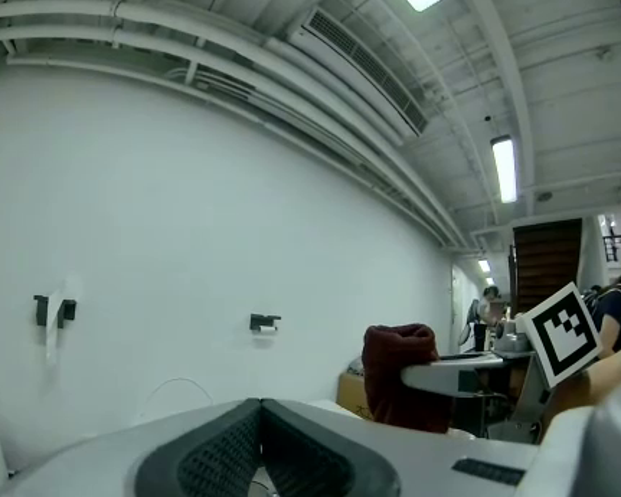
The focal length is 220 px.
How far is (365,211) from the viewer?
2328 millimetres

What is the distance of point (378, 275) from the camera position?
2.27 metres

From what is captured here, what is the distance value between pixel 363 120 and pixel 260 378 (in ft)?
6.52

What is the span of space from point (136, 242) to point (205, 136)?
2.766ft

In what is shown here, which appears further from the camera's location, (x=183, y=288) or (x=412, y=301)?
(x=412, y=301)

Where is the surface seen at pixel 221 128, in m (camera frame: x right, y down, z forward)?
(-0.574, -0.859, 1.387)

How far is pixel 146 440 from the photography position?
1.73 inches

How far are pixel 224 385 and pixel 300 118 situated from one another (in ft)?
6.50

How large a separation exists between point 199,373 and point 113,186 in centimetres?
113.0

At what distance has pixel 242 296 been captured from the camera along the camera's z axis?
1225 millimetres

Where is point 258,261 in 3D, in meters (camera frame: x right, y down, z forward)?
(-0.324, 0.077, 1.349)

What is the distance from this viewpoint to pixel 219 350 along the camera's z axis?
1.05 metres

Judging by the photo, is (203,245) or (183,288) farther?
(203,245)

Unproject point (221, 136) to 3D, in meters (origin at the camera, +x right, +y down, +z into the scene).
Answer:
(-0.568, -0.794, 1.374)

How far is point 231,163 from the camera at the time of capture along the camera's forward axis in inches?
54.14

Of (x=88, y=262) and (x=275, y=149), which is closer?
(x=88, y=262)

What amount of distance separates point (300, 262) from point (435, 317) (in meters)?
3.00

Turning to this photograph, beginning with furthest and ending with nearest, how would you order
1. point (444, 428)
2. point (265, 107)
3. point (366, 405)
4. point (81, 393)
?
point (265, 107) > point (366, 405) > point (81, 393) > point (444, 428)

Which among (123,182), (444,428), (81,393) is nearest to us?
(444,428)

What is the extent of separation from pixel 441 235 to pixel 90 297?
14.316ft

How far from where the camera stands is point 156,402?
1.798 feet

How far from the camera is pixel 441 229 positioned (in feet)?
10.86

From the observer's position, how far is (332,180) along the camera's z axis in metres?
2.06
